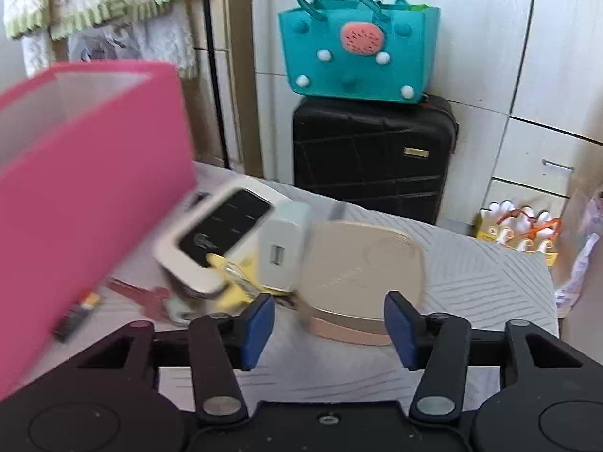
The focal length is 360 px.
Is the beige squarish compact case near 361,272 too wide for a 30 mm grip?
Yes
Keeping the reddish key where it is, which way must the white charger block near 284,255 be moved to reach it, right or left?
Left
If the robot picked up the beige squarish compact case near 361,272, would it need to carry it left or right to reach the reddish key?
Left
